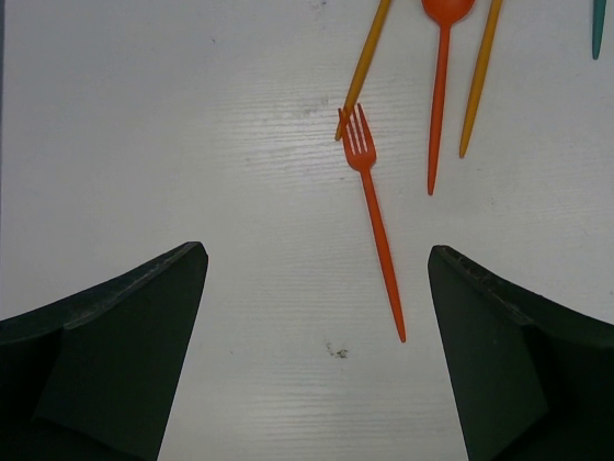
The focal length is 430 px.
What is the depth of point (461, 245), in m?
0.31
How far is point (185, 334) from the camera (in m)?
0.13
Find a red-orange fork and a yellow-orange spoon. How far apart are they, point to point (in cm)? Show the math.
Red-orange fork: pixel (377, 224), depth ≈ 31.5 cm
Yellow-orange spoon: pixel (374, 34), depth ≈ 33.0 cm
Offset across the image ≈ 14.6 cm
Depth offset = 33.0 − 31.5 = 1.5 cm
Straight-line distance = √(offset across the image² + depth offset²) = √(14.6² + 1.5²) = 14.7 cm
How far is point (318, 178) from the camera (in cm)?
32.8
